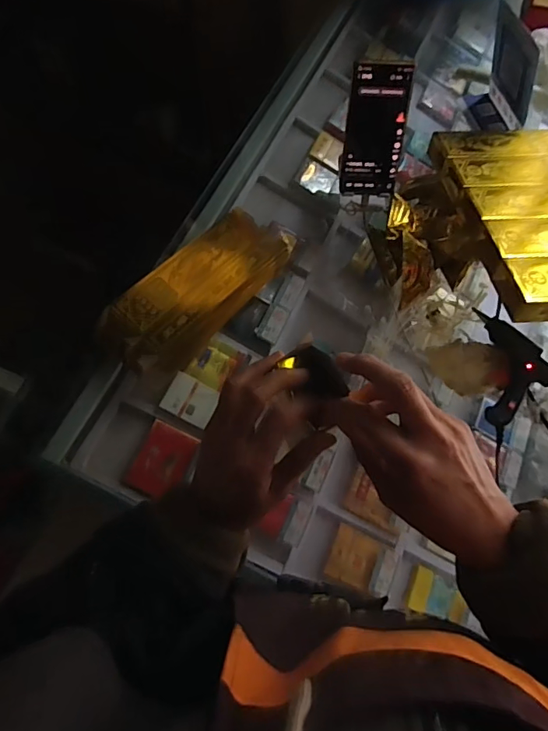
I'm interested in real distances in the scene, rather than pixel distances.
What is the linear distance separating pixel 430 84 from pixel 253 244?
557 millimetres

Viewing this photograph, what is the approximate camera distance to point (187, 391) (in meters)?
0.613

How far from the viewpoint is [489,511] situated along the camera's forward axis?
317 millimetres

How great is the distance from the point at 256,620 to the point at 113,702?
0.139 meters

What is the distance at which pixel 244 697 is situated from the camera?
0.274 metres

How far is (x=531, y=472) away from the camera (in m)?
0.715

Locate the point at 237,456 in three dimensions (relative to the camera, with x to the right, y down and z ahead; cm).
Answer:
(-2.7, 6.6, 35.6)

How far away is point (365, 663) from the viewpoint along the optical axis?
0.866 feet

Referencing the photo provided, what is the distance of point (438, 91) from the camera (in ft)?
2.836

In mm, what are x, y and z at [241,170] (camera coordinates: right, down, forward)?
(-51, -304, 714)

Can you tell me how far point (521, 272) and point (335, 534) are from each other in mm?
390

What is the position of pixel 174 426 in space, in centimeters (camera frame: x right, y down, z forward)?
(-12.5, 7.4, 59.9)

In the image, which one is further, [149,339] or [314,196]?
[314,196]

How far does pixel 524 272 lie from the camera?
0.503m

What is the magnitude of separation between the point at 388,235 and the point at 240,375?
1.134 feet

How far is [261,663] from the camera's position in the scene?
0.994ft

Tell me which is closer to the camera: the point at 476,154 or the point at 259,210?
the point at 476,154

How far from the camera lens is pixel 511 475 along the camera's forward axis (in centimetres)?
71.7

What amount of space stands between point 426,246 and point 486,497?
0.383m

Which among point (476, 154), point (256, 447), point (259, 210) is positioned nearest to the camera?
point (256, 447)

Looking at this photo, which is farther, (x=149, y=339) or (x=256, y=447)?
(x=149, y=339)

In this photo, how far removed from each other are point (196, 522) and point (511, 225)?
0.472 meters

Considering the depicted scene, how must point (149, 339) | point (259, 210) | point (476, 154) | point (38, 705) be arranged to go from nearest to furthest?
point (38, 705) < point (149, 339) < point (476, 154) < point (259, 210)
